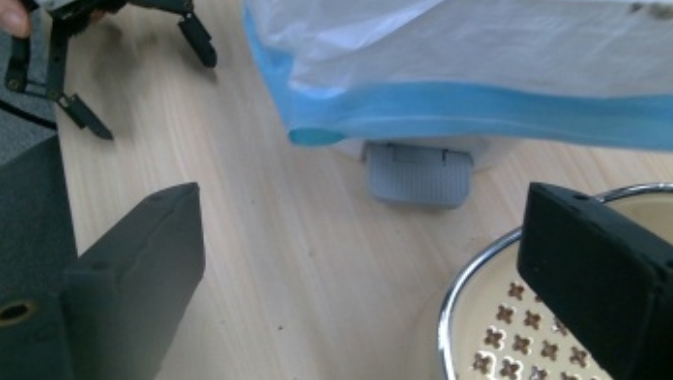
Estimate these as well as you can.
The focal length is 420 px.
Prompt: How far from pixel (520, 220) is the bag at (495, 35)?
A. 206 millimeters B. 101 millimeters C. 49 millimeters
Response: A

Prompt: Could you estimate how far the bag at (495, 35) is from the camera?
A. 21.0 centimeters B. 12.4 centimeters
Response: B

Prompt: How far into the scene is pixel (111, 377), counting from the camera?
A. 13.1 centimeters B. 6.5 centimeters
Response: B

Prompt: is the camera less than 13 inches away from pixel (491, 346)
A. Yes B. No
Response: A

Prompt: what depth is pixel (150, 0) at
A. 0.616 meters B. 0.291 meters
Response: B

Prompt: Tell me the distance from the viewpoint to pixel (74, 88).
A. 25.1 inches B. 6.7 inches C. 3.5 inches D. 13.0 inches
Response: D

